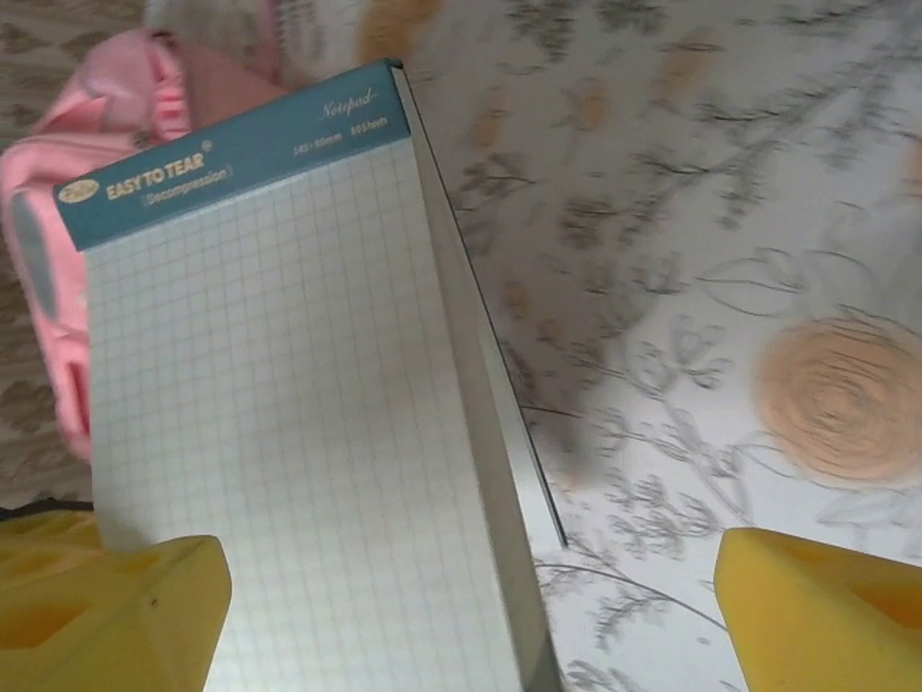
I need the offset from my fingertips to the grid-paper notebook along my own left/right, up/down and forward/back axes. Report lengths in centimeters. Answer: Roughly 3.5 centimetres to the left, 1.2 centimetres up and 3.2 centimetres forward.
